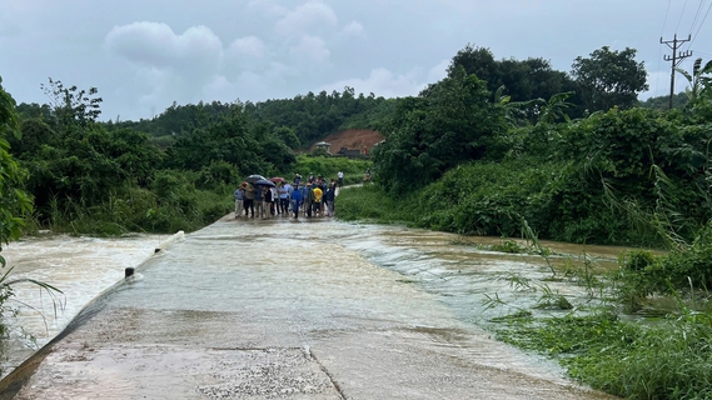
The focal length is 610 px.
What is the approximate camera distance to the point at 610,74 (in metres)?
45.1

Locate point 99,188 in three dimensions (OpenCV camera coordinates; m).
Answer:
(-9.08, -0.42, 21.22)

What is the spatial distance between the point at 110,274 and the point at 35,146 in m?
14.9

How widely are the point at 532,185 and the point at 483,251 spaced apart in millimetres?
5024

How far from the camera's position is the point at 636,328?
17.9 feet

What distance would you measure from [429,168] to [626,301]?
17.0 m

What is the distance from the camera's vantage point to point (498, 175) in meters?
19.8

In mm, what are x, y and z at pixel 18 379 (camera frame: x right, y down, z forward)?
(-2731, 1451, 4832)

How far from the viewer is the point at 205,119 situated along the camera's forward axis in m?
44.8

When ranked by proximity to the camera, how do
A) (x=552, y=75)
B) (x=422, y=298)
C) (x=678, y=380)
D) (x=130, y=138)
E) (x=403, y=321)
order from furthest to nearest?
(x=552, y=75) → (x=130, y=138) → (x=422, y=298) → (x=403, y=321) → (x=678, y=380)

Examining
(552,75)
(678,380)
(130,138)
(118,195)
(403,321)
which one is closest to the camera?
(678,380)

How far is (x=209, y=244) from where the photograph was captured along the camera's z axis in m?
14.7

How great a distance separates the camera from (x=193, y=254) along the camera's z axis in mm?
12697

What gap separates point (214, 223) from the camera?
851 inches

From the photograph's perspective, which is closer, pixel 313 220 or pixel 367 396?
pixel 367 396

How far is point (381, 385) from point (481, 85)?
20.4m

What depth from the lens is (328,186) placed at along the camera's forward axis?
24663 mm

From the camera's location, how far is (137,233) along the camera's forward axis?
64.7 ft

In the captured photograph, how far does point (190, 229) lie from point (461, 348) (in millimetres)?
16362

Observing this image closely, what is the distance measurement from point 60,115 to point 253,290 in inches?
1357

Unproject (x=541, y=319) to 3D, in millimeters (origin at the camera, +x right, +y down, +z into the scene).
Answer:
(2021, 1305, 6702)

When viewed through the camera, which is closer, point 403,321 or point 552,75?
point 403,321

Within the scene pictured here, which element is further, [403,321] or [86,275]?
[86,275]
